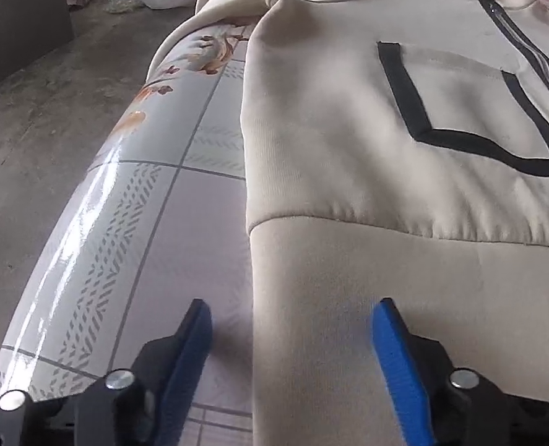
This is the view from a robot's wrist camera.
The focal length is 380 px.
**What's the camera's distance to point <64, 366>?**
11.6 cm

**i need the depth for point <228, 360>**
12.2 cm

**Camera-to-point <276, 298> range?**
11.6 cm

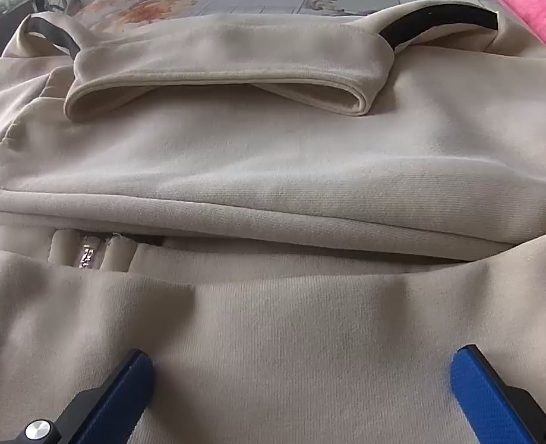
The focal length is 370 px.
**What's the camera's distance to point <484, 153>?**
14.5 cm

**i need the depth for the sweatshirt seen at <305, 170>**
13.9 cm

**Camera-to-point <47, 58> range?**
26.3 cm

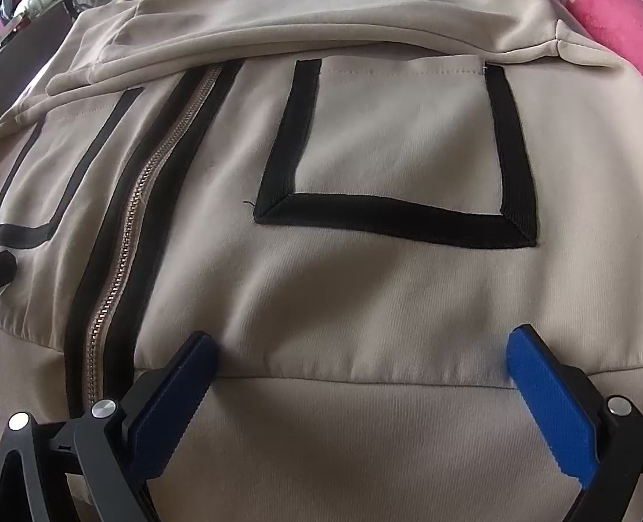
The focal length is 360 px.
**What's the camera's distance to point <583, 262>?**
11.1 cm

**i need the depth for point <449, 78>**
16.9 cm

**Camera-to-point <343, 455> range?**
10.4 cm

